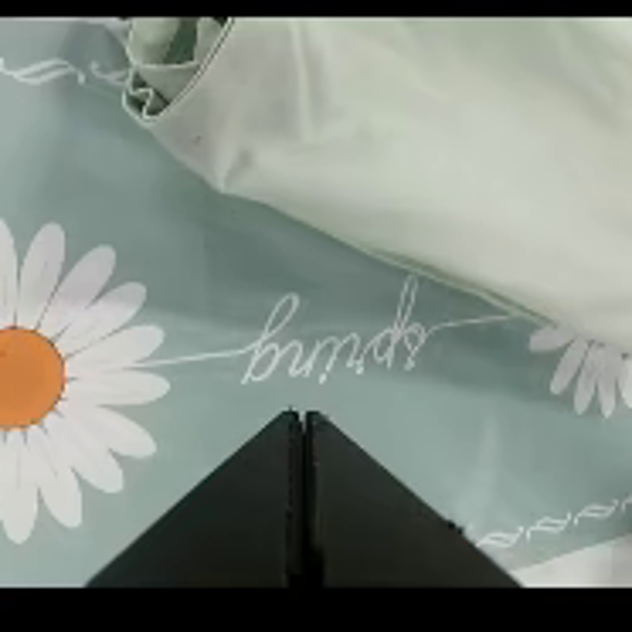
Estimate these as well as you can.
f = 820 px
(1) In this picture, how far from the camera is pixel (x=25, y=134)? No need to be exact.
Solution: About 304mm.
(2) Where along the depth axis is pixel (x=205, y=242), counting from the camera? No need to be exact.
Solution: It's 339mm away.
(3) Determine whether pixel (x=18, y=453) or pixel (x=548, y=406) is closer to the camera.
Solution: Pixel (x=18, y=453) is closest.
(4) How far is pixel (x=195, y=253) from where the picture was taken? No need to be exact.
Solution: The depth is 337mm.
(5) What's the camera depth reading for pixel (x=35, y=314)? No need to be exact.
Solution: About 307mm.
(6) What's the distance from my viewpoint to pixel (x=79, y=368)? No need to be exact.
Solution: Looks like 316mm.
